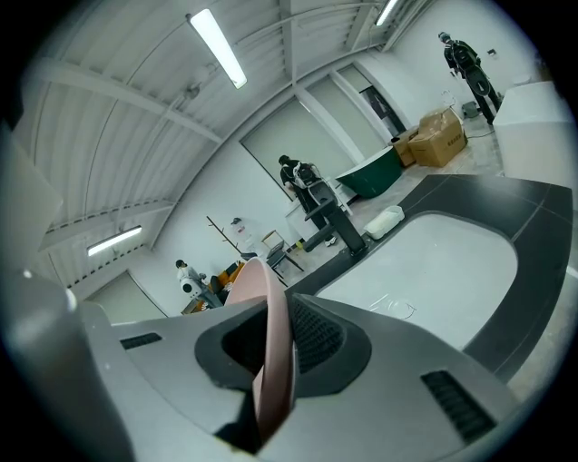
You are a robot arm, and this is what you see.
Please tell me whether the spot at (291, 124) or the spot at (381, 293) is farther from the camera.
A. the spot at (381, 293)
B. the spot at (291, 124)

B.

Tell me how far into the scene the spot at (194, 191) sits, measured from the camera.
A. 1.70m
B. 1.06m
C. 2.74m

C.

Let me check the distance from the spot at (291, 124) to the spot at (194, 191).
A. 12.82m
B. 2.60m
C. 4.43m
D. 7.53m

B.

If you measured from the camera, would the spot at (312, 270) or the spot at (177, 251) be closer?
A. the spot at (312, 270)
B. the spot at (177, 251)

A.

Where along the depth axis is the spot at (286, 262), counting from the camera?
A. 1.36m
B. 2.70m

B.

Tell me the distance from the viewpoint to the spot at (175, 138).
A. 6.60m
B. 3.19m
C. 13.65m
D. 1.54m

D.

